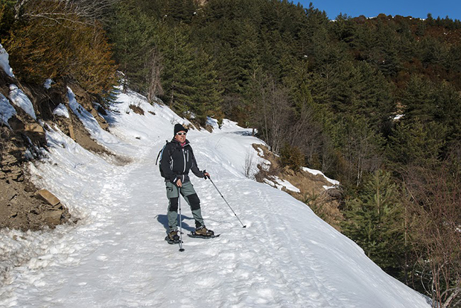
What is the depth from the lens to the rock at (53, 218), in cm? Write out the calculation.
Edge pixels: (44, 218), (61, 218)
Real size across the view ≈ 31.6 cm
Size in the image = 61 - 44 = 17 px
Focal length ≈ 300 px
Depth = focal length * real size / size in the image = 300 * 31.6 / 17 = 557.6 cm
